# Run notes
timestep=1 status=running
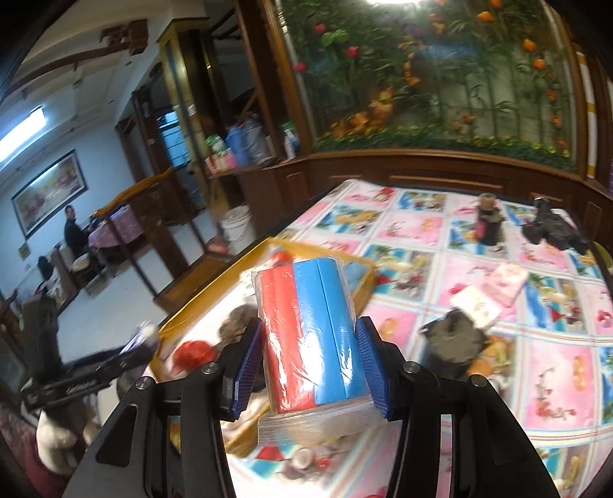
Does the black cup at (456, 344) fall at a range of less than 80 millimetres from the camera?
no
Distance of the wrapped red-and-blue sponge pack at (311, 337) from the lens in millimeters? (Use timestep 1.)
about 119 millimetres
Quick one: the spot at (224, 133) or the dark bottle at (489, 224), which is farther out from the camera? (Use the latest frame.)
the spot at (224, 133)
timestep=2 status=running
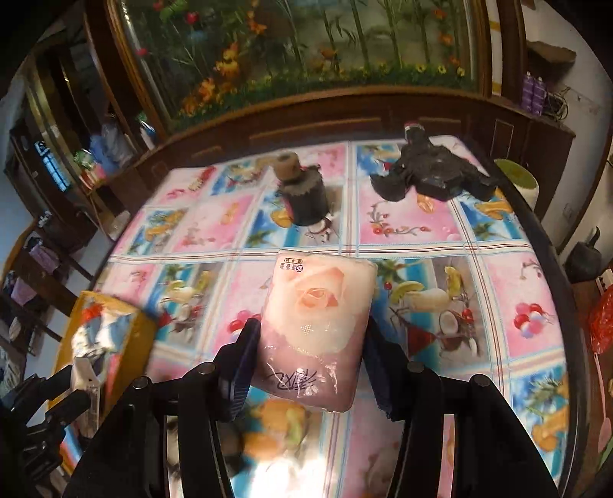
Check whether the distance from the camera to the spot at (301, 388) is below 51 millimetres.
no
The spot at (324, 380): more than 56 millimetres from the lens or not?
yes
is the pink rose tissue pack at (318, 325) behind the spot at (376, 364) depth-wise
yes
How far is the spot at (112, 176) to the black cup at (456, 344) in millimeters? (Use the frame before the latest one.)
about 4986 millimetres
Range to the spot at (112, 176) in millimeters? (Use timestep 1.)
about 3025 millimetres
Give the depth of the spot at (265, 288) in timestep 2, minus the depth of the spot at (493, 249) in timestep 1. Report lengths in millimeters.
-76 millimetres
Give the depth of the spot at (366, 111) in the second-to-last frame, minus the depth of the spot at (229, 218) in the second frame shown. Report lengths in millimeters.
771 millimetres
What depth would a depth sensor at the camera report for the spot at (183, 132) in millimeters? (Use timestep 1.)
about 1884 millimetres
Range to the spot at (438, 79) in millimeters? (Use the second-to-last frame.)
about 829 millimetres
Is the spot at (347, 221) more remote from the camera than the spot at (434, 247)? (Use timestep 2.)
yes
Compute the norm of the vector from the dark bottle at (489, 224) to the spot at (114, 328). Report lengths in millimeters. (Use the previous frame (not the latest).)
about 2805 millimetres
